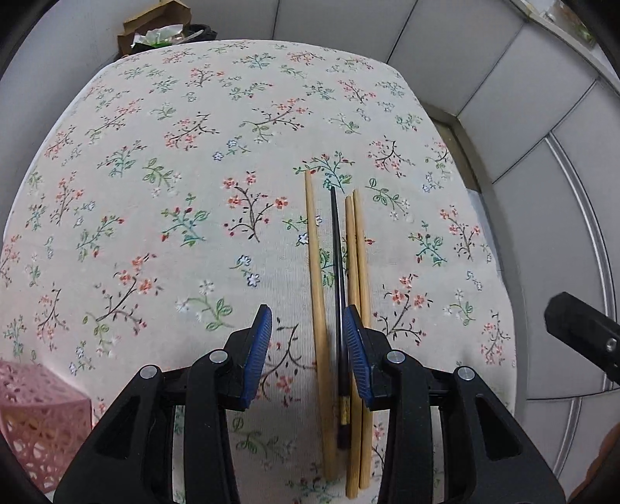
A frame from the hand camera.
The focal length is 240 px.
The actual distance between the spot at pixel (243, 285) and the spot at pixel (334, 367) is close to 8.1 cm.
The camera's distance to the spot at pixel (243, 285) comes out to 15.2 cm.
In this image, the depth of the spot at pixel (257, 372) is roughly 8.3 cm.
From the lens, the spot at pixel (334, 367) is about 14.3 cm away.
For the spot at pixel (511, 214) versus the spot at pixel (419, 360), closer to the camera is the spot at pixel (419, 360).
